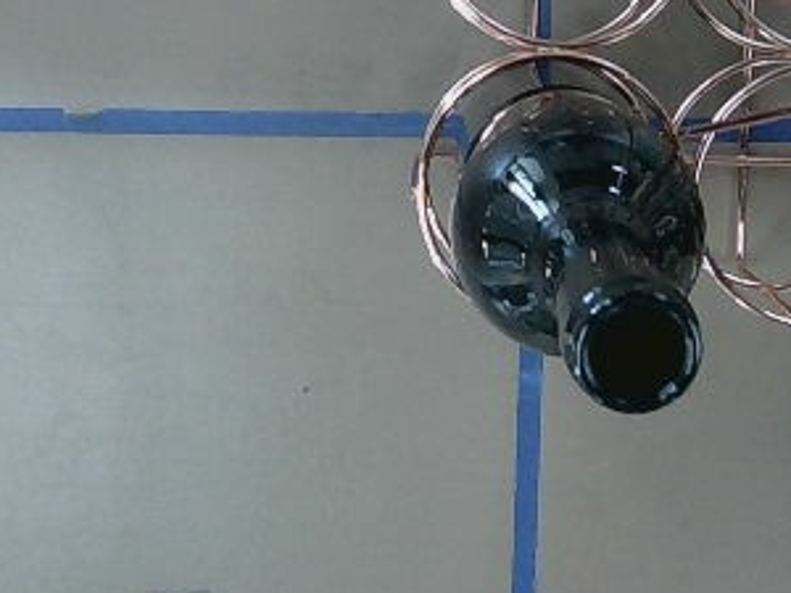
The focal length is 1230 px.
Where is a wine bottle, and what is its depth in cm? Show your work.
Pixel: (578, 217)
Endpoints: (454, 245), (699, 251)
Size in the image = sqrt((699 - 454)^2 + (251 - 245)^2) = 245 px
Real size ≈ 6.8 cm
Depth = focal length * real size / size in the image = 1230 * 6.8 / 245 = 34.1 cm
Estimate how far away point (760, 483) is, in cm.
51.7
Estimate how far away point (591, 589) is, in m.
0.52
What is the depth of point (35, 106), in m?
0.49
